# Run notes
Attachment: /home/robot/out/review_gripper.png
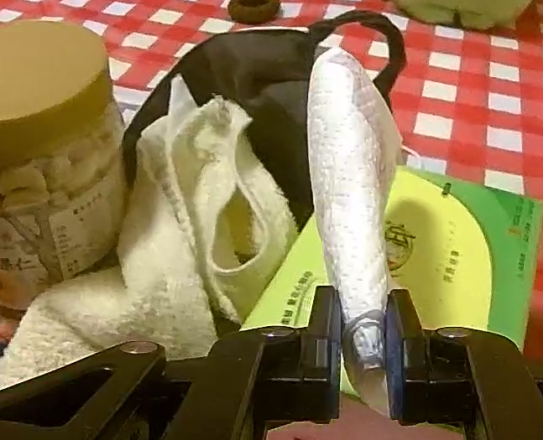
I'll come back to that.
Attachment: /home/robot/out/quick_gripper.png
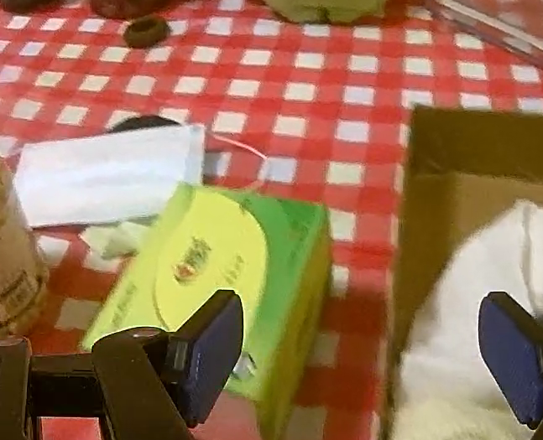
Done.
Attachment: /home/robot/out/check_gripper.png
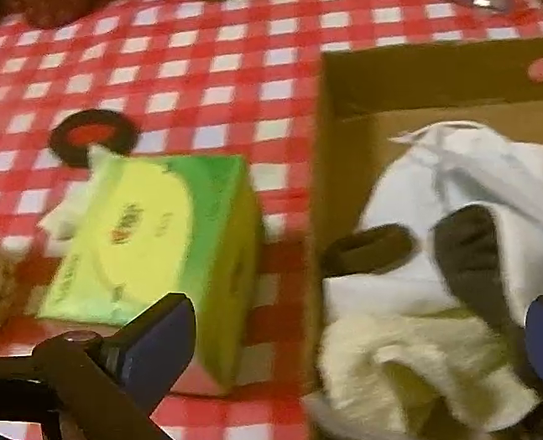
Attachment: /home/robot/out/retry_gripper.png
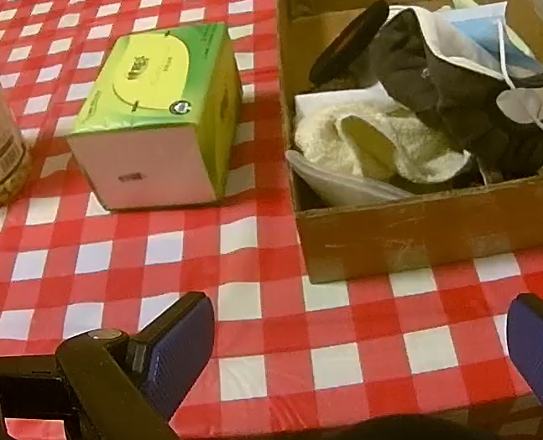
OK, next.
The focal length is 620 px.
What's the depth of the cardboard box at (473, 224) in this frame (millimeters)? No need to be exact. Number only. 356
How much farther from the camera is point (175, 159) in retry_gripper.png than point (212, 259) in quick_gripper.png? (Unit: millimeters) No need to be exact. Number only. 90
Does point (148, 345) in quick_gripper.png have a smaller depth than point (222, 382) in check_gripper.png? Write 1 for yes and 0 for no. 1
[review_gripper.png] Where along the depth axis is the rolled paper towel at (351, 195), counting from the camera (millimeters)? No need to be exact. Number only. 152
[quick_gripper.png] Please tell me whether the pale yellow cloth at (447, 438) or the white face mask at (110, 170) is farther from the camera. white face mask
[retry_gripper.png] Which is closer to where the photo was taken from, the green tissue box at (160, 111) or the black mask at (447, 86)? black mask
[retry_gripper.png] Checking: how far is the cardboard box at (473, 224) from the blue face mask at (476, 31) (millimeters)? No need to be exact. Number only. 116
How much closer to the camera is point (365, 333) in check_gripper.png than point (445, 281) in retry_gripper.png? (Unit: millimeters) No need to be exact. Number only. 81
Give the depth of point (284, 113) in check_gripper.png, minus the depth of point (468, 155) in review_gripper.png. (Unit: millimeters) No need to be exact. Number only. 107
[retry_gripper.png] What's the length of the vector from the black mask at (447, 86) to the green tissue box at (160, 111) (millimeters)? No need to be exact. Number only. 185
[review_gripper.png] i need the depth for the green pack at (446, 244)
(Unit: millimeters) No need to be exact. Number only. 238
